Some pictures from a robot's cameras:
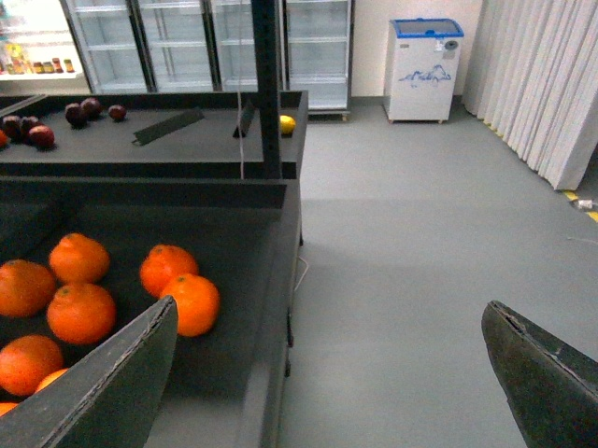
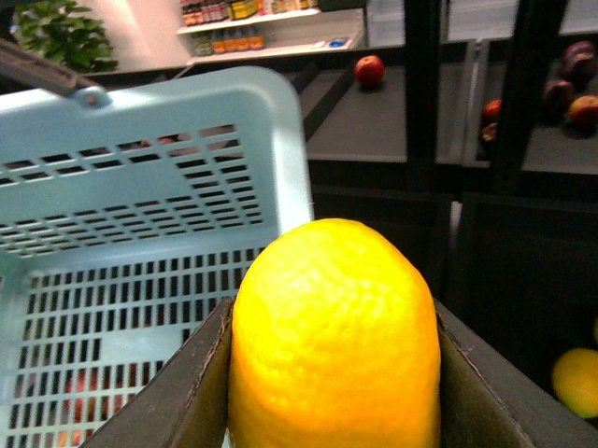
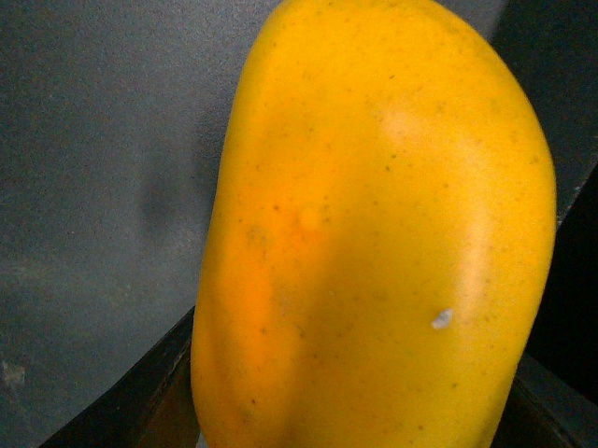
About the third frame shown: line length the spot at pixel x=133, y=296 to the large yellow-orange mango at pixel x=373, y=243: 112 millimeters
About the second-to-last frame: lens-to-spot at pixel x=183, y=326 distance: 371 millimeters
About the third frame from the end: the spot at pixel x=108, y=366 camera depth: 71 millimeters
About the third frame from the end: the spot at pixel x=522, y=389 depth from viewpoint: 84 millimeters
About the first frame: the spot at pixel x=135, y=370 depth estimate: 77 millimeters
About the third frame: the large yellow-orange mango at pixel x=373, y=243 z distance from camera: 57 millimeters
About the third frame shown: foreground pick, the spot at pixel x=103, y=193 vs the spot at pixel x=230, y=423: The spot at pixel x=230, y=423
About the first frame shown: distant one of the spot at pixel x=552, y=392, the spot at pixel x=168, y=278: The spot at pixel x=168, y=278
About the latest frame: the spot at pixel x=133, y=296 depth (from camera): 138 millimeters
